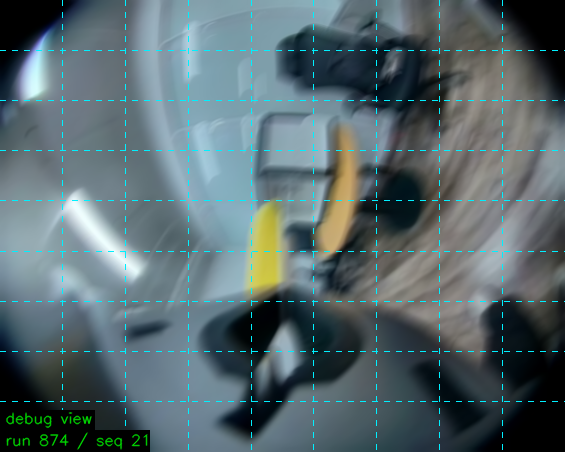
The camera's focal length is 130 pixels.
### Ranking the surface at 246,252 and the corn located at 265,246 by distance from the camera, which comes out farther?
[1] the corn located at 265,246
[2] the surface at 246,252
2

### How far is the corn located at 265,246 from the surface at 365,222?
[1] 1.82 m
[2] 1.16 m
1

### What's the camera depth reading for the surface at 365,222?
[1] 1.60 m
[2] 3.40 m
1

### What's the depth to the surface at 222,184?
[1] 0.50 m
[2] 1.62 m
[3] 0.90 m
2

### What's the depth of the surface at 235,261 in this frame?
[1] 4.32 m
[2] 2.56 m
2

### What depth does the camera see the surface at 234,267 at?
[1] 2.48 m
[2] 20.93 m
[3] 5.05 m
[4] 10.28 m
1

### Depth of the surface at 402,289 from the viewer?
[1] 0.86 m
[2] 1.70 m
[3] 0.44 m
1

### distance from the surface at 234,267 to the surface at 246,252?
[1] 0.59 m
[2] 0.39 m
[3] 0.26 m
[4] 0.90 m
2

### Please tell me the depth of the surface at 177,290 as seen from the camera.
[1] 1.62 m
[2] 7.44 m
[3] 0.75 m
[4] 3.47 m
1

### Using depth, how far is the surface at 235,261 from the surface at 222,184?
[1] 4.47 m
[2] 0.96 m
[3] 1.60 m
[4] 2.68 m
3

